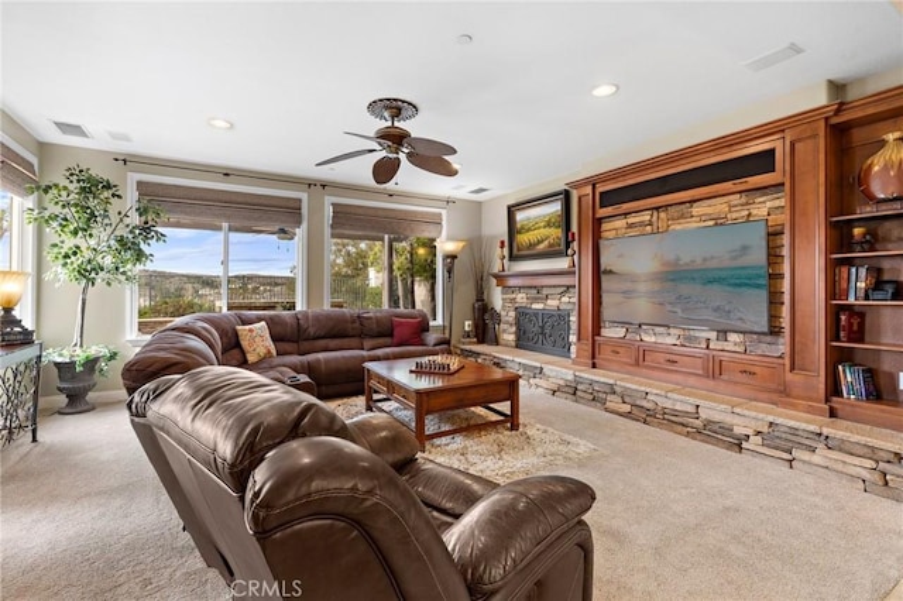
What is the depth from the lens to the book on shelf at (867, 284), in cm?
279.5
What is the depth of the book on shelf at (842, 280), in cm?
290.4
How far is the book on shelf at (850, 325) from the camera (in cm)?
287.3
